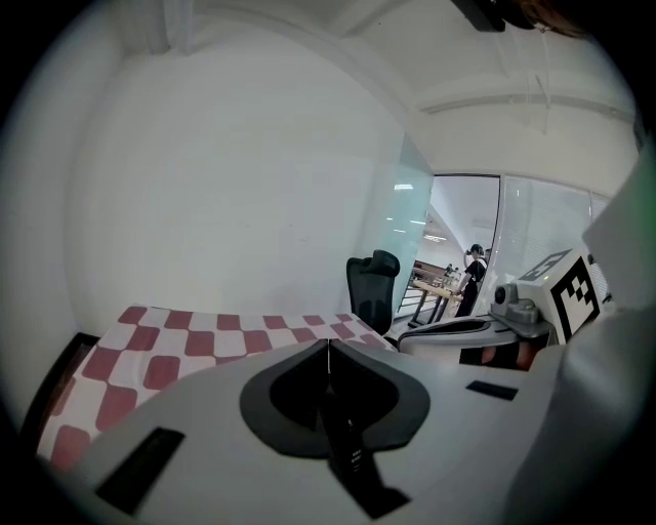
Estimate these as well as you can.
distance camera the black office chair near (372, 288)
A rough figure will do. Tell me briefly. Roughly 1.1 m.
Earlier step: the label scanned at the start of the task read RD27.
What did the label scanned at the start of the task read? RD27
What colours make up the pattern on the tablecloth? Dark pink and white
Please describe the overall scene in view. A wide fisheye view shows a mostly white room with a checked cloth on a table and an office chair beyond it. On the right there is a block with marker patterns, and through a glass partition a person stands near a table. Pale gripper parts fill the bottom of the view.
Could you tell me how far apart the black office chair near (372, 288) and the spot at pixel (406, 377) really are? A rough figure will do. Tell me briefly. Around 1.1 m.
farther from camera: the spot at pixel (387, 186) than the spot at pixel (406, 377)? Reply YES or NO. YES
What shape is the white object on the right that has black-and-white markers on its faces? A cube
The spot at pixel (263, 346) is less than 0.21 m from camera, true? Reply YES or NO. NO
